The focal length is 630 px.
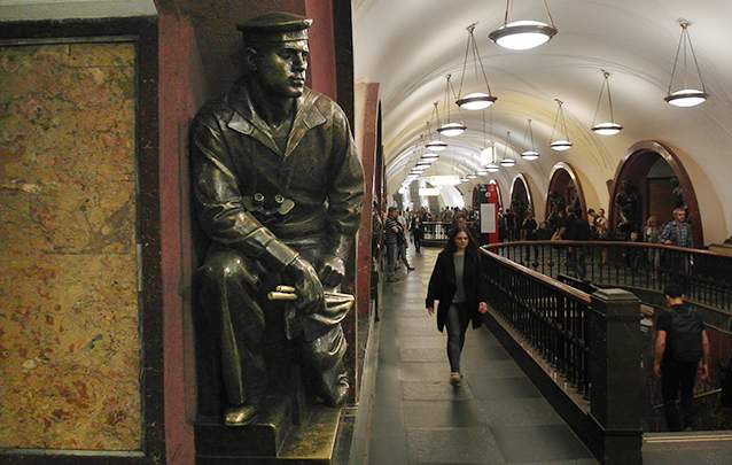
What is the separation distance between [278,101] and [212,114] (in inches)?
9.0

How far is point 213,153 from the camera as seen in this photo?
206cm

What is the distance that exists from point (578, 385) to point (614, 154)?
51.3ft

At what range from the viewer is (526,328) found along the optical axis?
21.9 feet

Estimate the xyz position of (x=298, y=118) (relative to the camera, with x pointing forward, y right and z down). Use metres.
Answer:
(2.22, -0.24, -0.40)

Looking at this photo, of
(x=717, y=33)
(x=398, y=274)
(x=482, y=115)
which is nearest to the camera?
(x=717, y=33)

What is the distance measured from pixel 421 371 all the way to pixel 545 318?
4.17ft

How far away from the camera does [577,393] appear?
15.2 feet

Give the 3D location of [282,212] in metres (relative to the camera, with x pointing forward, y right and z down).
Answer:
(2.25, -0.30, -0.07)

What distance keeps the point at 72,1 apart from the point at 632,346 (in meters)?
3.57

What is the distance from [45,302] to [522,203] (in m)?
31.4

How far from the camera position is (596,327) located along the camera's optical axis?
4.18 meters

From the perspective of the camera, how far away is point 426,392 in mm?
5352

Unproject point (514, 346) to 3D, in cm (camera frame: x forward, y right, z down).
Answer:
(654, 154, 118)

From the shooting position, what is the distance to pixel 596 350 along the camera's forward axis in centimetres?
414

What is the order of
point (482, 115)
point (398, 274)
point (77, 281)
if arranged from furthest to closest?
point (482, 115) > point (398, 274) > point (77, 281)

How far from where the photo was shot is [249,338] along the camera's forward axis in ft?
6.81

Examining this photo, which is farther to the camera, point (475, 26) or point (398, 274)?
point (398, 274)

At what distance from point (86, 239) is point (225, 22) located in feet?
2.82

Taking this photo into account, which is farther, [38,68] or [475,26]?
[475,26]

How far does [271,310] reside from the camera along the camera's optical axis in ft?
7.26

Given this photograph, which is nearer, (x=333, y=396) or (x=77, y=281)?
(x=77, y=281)

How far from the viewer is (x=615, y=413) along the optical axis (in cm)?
391
